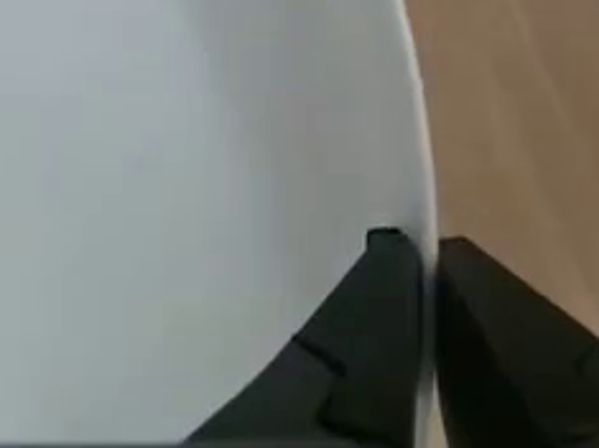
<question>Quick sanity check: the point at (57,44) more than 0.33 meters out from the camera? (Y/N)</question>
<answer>N.</answer>
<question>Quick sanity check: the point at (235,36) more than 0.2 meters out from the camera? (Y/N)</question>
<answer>N.</answer>
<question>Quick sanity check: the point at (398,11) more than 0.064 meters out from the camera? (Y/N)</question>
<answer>Y.</answer>
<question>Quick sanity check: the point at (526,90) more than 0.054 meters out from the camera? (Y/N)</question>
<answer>Y.</answer>
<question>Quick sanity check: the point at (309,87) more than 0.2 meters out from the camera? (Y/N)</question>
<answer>N.</answer>
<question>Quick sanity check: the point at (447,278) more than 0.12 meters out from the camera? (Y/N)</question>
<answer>N.</answer>
